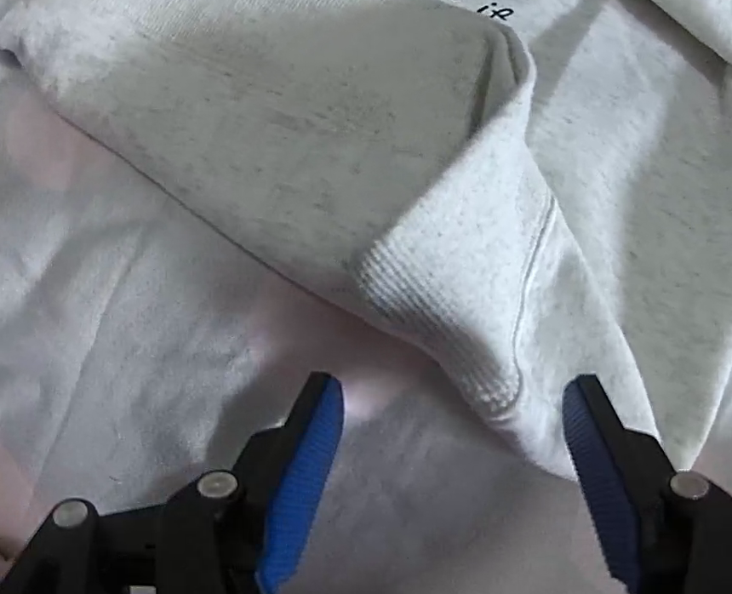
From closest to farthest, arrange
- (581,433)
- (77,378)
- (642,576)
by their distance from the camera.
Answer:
(642,576)
(581,433)
(77,378)

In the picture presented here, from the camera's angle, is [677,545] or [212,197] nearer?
[677,545]

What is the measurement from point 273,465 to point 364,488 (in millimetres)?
103

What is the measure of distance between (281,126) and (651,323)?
0.169m

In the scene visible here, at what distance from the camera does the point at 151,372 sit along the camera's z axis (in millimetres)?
183

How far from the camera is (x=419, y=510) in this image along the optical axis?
0.611 feet

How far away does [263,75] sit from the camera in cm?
20.2

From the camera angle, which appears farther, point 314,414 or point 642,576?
point 314,414

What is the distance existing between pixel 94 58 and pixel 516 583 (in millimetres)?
285

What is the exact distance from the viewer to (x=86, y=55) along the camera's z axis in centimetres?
19.5

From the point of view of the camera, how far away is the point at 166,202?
19.4cm

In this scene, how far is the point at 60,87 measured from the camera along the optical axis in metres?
0.194

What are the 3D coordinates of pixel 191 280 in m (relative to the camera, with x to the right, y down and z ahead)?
(-0.066, -0.005, 0.190)

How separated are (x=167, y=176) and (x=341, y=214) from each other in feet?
0.237

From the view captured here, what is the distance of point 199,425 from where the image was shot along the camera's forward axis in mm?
183

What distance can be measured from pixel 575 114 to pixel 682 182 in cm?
6.0

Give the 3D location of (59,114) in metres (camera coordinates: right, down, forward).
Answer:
(-0.142, -0.076, 0.197)

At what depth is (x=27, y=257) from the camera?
0.608 feet

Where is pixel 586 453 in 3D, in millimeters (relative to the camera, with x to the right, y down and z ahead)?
(44, 33, 98)

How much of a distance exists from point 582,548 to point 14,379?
24.4 cm

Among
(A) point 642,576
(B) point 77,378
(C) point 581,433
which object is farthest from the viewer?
(B) point 77,378

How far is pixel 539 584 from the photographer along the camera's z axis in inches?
7.23

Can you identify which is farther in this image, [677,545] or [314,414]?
[314,414]
